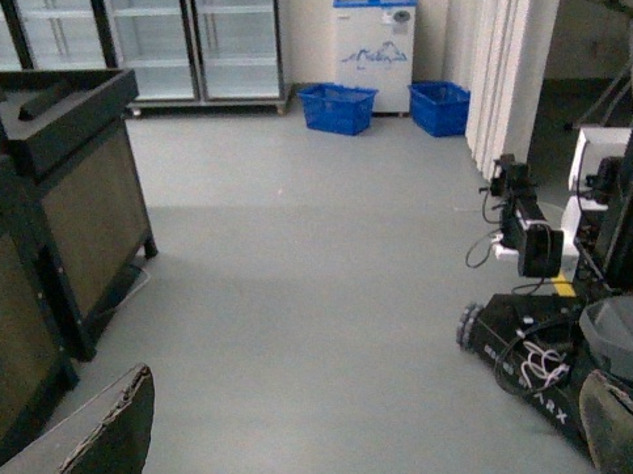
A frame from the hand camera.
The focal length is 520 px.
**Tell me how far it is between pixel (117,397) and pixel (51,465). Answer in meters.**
I'd say 0.016m.

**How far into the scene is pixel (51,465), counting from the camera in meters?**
Estimated at 0.070m.

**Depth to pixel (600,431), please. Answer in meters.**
Pixel (600,431) sits about 0.091m away.

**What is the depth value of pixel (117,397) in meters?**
Looks like 0.085m.

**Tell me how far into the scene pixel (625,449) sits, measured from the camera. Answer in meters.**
Pixel (625,449) sits about 0.084m away.

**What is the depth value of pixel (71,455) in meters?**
It's 0.072m away.

